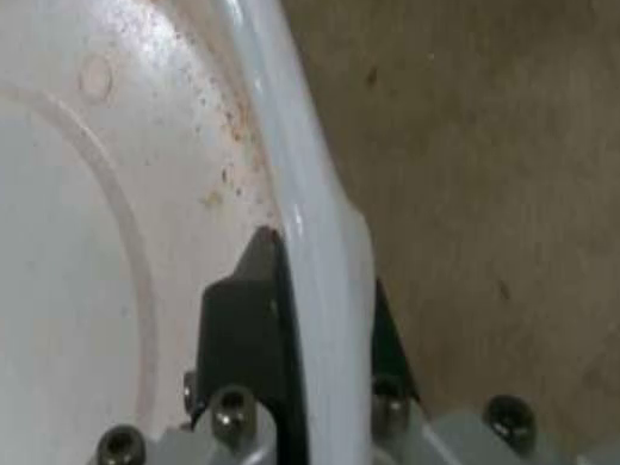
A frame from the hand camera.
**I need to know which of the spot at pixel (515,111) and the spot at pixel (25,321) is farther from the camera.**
I'd go with the spot at pixel (515,111).

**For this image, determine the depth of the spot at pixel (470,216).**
Depth: 66 centimetres.

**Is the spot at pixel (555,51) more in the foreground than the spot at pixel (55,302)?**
no

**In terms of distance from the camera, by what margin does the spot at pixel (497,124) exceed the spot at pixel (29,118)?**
46 centimetres more distance.

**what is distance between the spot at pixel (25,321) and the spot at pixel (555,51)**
I'd say 58 centimetres.

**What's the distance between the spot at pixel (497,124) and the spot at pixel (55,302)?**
Close to 55 centimetres.

